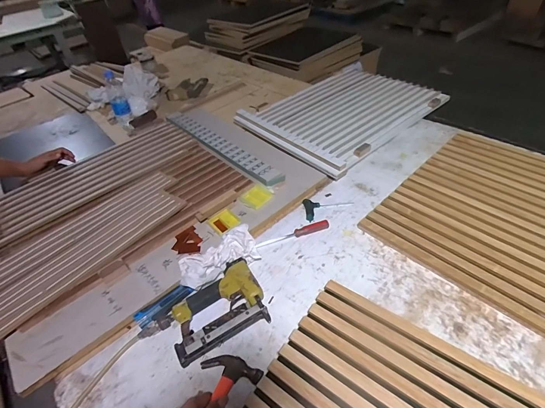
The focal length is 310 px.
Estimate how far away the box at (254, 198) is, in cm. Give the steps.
Opposite edges: (245, 205), (267, 188)
Physical size ≈ 7.5 cm
Apparent size = √((267 - 245)² + (205 - 188)²) = 28 px
Depth = focal length · physical size / apparent size = 310 · 7.5 / 28 = 83.0 cm
